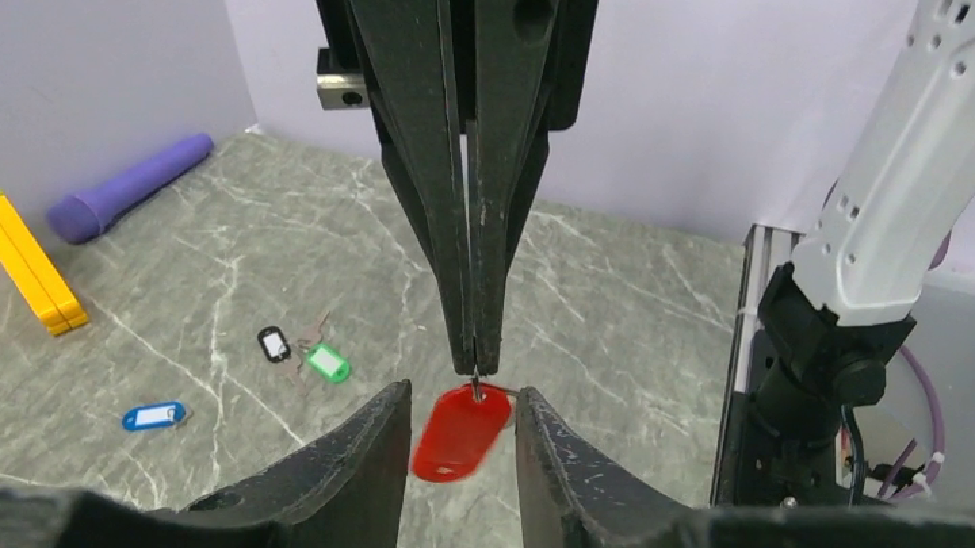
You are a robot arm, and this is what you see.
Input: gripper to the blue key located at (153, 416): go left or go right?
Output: Left, no doubt.
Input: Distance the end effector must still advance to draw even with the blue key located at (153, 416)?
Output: The blue key located at (153, 416) is 16.1 centimeters ahead.
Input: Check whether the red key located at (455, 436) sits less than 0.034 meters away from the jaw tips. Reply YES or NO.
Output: YES
